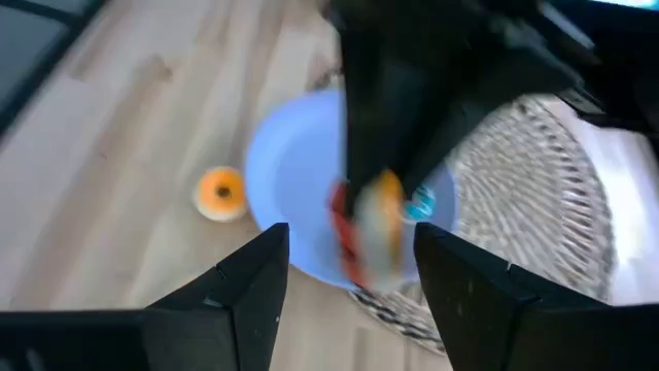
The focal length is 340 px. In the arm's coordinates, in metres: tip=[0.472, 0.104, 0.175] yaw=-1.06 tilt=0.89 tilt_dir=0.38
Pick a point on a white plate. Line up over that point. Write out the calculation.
White plate: at (293, 164)
Going straight down, the gripper lands at: (302, 319)
Offset right in the image ≈ -0.015 m
Offset up in the image ≈ 0.135 m
Image right, in the arm's axes = (cos(yaw), sin(yaw)) = (cos(-1.06), sin(-1.06)) = (0.489, -0.872)
Image up, in the arm's axes = (-sin(yaw), cos(yaw)) = (0.872, 0.489)
Move = offset right × image right + offset up × image up = -0.015 × (0.489, -0.872) + 0.135 × (0.872, 0.489) = (0.110, 0.079) m
Goal = tip + move = (0.472, 0.104) + (0.110, 0.079) = (0.582, 0.183) m
Length of the move = √(0.110² + 0.079²) = 0.135 m
Lined up already (within 0.02 m)? 0.135 ≥ 0.02, so no
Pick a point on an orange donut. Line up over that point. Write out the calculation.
Orange donut: at (220, 204)
Going straight down, the gripper lands at: (302, 319)
Offset right in the image ≈ -0.074 m
Offset up in the image ≈ 0.085 m
Image right, in the arm's axes = (cos(yaw), sin(yaw)) = (cos(-1.06), sin(-1.06)) = (0.489, -0.872)
Image up, in the arm's axes = (-sin(yaw), cos(yaw)) = (0.872, 0.489)
Move = offset right × image right + offset up × image up = -0.074 × (0.489, -0.872) + 0.085 × (0.872, 0.489) = (0.038, 0.106) m
Goal = tip + move = (0.472, 0.104) + (0.038, 0.106) = (0.510, 0.210) m
Length of the move = √(0.038² + 0.106²) = 0.113 m
Lined up already (within 0.02 m)? 0.113 ≥ 0.02, so no
